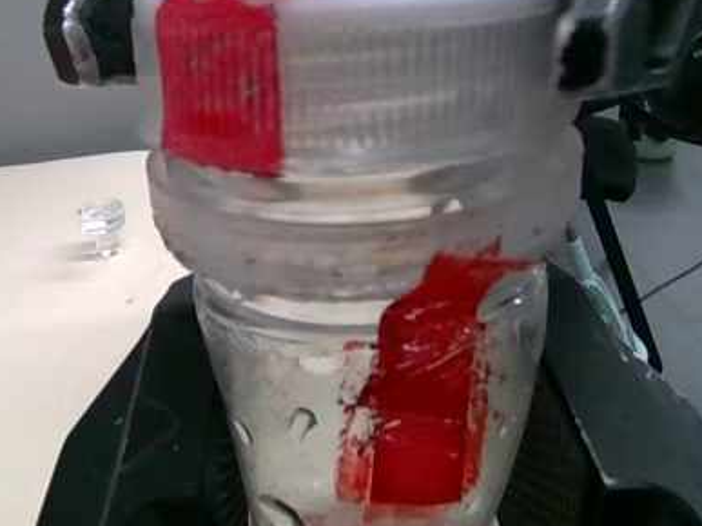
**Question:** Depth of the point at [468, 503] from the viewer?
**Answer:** 6.8 centimeters.

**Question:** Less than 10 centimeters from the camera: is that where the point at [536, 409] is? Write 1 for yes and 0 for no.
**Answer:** 1

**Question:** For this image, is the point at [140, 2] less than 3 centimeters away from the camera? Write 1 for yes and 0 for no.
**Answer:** 0

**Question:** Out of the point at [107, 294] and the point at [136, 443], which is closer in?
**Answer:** The point at [136, 443].

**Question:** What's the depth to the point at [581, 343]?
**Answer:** 6.9 centimeters.

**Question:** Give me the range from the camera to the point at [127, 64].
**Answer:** 6.3 centimeters.

